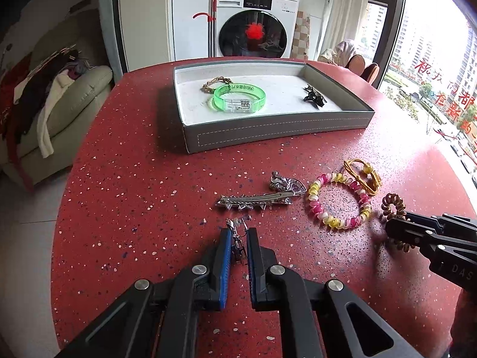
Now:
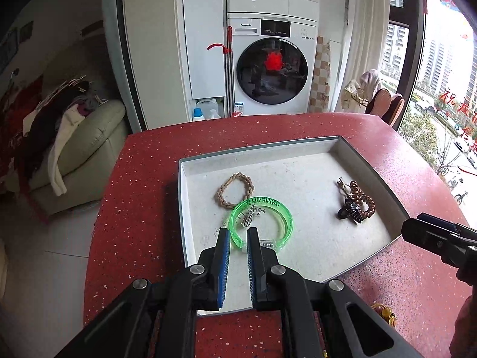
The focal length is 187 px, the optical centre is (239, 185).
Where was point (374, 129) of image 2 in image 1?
[342, 74]
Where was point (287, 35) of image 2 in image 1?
[269, 8]
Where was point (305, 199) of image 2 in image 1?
[276, 92]
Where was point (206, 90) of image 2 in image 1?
[189, 54]
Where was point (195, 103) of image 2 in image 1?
hidden
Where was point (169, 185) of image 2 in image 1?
[163, 90]
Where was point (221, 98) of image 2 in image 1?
hidden
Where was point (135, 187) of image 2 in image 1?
[132, 95]
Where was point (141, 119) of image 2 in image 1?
hidden
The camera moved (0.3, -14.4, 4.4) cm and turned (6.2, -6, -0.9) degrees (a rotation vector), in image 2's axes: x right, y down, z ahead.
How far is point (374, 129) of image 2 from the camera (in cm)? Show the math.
Same point in image 1: (342, 74)
Lens distortion: too large to triangulate
Depth by eye ≈ 40.8 cm
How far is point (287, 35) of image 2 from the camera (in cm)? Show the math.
Same point in image 1: (269, 8)
Lens distortion: too large to triangulate
Depth by eye ≈ 86.6 cm
